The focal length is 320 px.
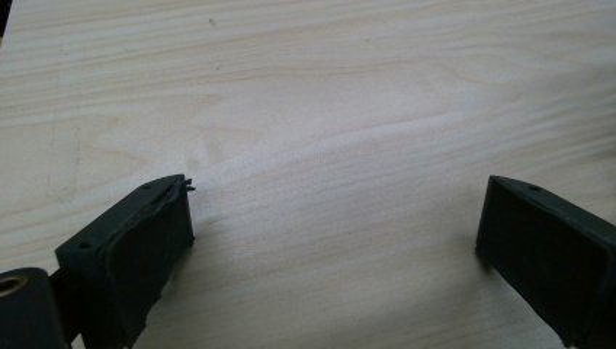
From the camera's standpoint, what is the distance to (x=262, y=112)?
0.393ft

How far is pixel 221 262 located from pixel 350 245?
0.134 feet

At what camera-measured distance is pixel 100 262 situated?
0.057 m

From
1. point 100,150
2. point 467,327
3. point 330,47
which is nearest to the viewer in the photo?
point 467,327

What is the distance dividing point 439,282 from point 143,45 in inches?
5.75

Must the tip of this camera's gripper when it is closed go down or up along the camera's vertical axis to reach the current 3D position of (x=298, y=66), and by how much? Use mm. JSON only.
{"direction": "up", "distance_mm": 51}

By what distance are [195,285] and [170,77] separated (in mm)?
81

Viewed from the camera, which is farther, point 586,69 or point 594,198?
point 586,69

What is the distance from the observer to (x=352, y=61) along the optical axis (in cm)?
12.9

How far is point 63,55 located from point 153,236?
110 mm

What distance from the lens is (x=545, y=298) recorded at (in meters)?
0.065

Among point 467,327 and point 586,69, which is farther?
point 586,69

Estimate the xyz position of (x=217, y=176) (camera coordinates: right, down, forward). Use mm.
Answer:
(-31, 1, 109)

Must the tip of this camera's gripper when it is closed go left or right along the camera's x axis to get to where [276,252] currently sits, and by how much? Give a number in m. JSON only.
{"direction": "left", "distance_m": 0.020}

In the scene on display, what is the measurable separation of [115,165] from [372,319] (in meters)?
0.100

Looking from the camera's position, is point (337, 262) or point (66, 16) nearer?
point (337, 262)

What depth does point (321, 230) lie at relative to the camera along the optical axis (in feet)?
0.335

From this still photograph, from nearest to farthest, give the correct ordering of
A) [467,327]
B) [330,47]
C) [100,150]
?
[467,327] → [100,150] → [330,47]

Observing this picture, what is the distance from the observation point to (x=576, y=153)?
0.114 meters

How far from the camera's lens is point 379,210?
0.344 ft

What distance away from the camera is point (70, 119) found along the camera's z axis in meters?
0.117

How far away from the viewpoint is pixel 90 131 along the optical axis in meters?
0.115

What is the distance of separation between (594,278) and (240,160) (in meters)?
0.096

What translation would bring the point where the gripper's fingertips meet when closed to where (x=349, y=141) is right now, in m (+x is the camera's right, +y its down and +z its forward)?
(0.005, -0.018, 0.003)

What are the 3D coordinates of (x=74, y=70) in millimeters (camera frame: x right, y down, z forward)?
(-94, -42, 127)

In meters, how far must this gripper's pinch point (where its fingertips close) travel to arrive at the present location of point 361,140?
0.021

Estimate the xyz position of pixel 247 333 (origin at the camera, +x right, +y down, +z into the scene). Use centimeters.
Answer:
(-1.7, 4.6, 9.0)
